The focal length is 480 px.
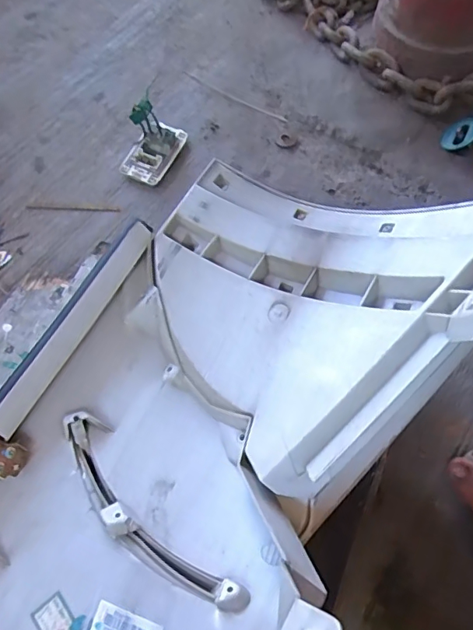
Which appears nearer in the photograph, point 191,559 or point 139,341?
point 191,559

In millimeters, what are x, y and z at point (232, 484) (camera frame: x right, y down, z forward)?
(-3, 145, 409)

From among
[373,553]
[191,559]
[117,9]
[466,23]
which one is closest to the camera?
[191,559]

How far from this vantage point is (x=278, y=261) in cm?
48.8

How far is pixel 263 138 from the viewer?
73.5 cm

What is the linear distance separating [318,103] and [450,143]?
207 mm

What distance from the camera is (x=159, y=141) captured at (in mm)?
702

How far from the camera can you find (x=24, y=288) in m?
0.567

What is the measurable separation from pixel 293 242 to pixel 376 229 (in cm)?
9.4

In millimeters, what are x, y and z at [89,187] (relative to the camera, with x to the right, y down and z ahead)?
(-212, -185, 690)

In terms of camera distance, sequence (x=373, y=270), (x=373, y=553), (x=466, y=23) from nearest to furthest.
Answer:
1. (x=373, y=270)
2. (x=373, y=553)
3. (x=466, y=23)

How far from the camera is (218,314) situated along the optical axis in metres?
0.471

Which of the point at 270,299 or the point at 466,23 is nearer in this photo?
the point at 270,299

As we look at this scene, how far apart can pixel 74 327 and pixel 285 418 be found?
211 mm

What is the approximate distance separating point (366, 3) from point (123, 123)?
0.452 m

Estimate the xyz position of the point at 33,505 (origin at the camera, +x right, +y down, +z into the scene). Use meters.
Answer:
(-0.168, 0.157, 0.393)

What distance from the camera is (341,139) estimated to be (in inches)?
28.80

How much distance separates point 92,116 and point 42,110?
79mm

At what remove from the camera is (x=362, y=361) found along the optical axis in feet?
1.268

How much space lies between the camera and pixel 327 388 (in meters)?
0.390

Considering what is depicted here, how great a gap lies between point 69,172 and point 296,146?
341 millimetres

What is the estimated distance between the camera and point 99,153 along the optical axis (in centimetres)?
71.3

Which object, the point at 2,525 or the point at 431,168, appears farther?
the point at 431,168
